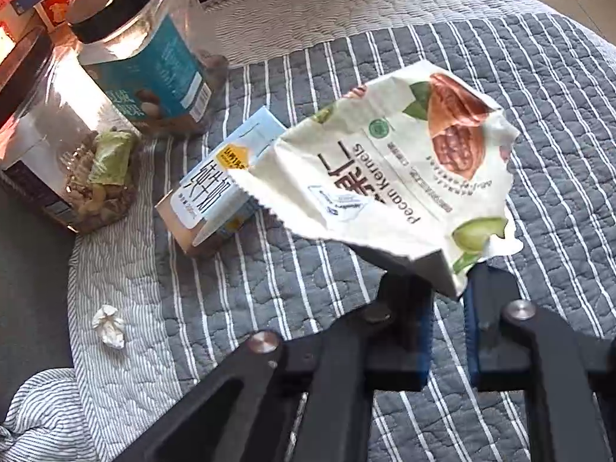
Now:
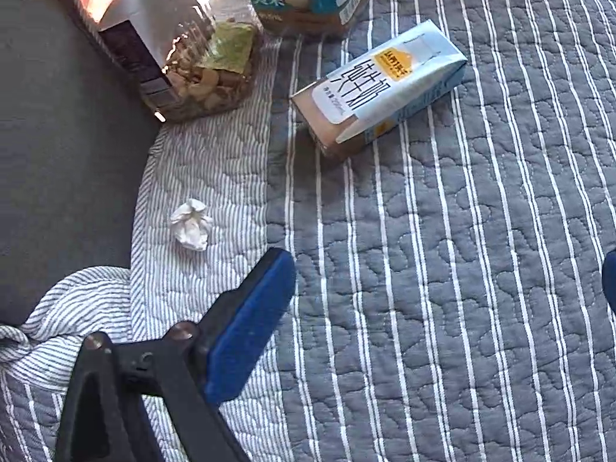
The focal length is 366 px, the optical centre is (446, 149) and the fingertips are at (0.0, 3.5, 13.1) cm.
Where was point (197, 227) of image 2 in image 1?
[113, 329]
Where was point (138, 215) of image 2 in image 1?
[70, 321]
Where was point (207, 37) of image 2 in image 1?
[93, 152]
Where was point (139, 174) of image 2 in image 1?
[65, 284]
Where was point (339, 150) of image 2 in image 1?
[200, 250]
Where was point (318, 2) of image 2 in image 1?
[166, 109]
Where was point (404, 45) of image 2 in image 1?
[241, 139]
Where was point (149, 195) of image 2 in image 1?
[76, 302]
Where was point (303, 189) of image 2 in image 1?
[186, 285]
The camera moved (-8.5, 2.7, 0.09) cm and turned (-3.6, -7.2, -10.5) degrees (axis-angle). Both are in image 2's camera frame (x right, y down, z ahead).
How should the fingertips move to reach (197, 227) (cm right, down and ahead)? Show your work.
Match in image 1: (113, 329)
Lens distortion: too large to triangulate
Depth by eye ≈ 20.2 cm
Right of the camera ≈ -16.9 cm
Down from the camera ≈ 5.3 cm
Offset = (right, down, depth) − fingertips = (-16.9, 5.3, 20.2) − (0.0, 3.5, 13.1) = (-16.9, 1.8, 7.1) cm
Would the fingertips close on that exact spot? no
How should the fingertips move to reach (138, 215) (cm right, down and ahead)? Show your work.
Match in image 1: (70, 321)
Lens distortion: too large to triangulate
Depth by eye ≈ 19.7 cm
Right of the camera ≈ -23.0 cm
Down from the camera ≈ 4.9 cm
Offset = (right, down, depth) − fingertips = (-23.0, 4.9, 19.7) − (0.0, 3.5, 13.1) = (-23.0, 1.4, 6.6) cm
Would the fingertips close on that exact spot? no
